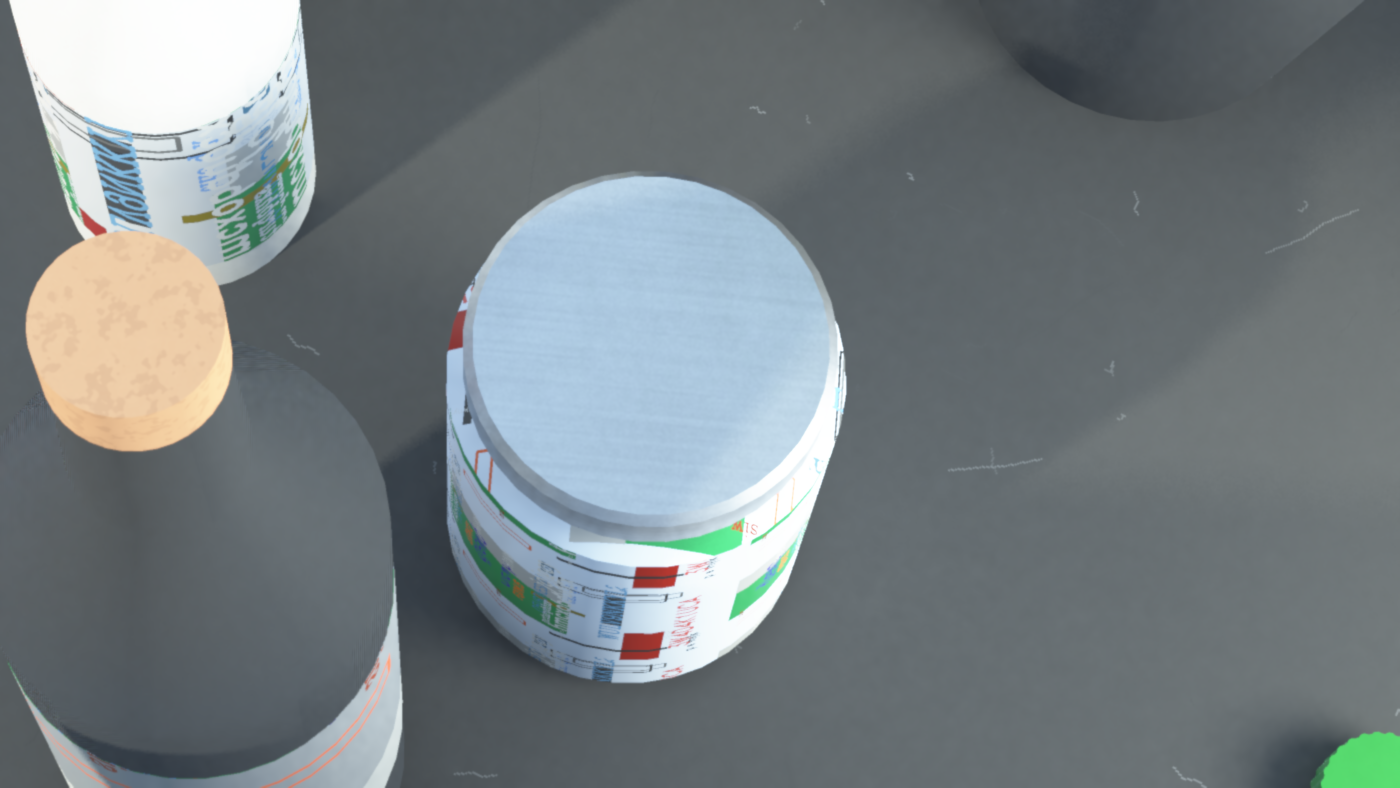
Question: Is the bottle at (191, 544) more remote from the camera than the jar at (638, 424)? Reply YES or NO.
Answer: NO

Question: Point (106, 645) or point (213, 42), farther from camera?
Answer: point (213, 42)

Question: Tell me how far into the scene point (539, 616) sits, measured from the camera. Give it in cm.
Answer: 79.3 centimeters

